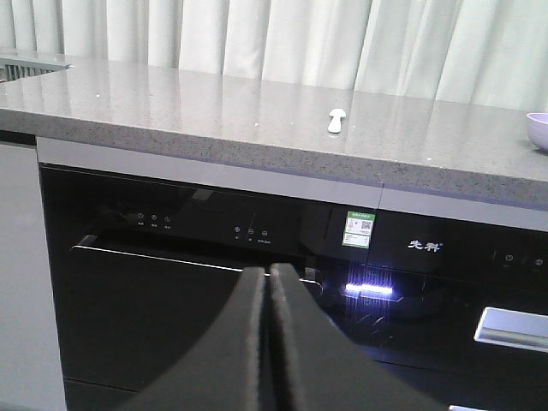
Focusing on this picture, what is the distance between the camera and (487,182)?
64.5 centimetres

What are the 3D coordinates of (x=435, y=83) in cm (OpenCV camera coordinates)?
(49.0, -29.5, 121.6)

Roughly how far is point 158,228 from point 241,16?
726 mm

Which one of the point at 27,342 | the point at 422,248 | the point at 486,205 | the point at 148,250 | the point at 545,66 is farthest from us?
the point at 545,66

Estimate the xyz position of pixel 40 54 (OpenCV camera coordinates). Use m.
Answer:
(-0.671, -0.404, 1.307)

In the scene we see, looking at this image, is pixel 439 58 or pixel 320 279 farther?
pixel 439 58

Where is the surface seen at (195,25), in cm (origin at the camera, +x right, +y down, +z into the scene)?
(-19.4, -47.2, 124.7)

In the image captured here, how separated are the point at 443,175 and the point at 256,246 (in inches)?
12.95

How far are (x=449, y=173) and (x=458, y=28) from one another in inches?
26.89

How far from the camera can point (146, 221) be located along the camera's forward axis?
0.767 metres

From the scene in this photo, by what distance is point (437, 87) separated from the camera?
121.5 centimetres

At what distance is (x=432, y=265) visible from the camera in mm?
728

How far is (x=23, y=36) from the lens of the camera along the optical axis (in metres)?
1.336

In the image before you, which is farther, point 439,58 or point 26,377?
point 439,58

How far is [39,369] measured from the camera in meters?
0.935

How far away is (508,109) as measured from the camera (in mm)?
1190

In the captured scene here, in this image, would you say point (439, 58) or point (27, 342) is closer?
point (27, 342)

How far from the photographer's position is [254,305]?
0.308ft

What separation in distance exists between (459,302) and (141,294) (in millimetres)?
578

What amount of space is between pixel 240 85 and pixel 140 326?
0.646 metres

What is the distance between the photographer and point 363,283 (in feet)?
2.489

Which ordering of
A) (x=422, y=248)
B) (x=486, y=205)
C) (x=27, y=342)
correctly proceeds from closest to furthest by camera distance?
(x=486, y=205)
(x=422, y=248)
(x=27, y=342)

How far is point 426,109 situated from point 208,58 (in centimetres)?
63.8
